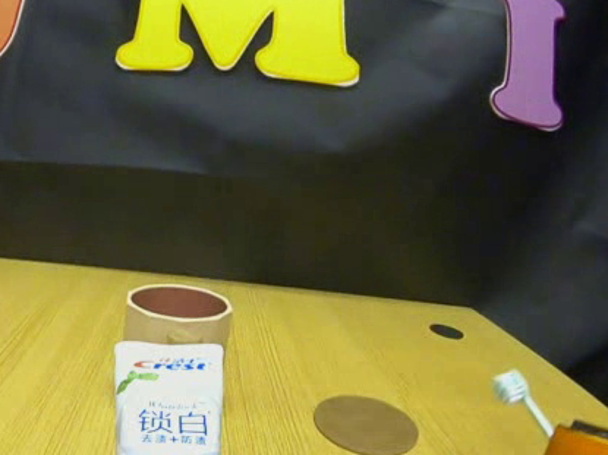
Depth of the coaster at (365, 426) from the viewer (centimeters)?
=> 35.3
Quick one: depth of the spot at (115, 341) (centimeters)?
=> 42.0
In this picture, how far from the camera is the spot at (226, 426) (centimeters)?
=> 31.0
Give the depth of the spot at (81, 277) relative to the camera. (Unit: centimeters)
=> 60.4
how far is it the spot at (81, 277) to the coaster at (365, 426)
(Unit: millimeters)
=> 460
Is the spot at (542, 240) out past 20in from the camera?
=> Yes.
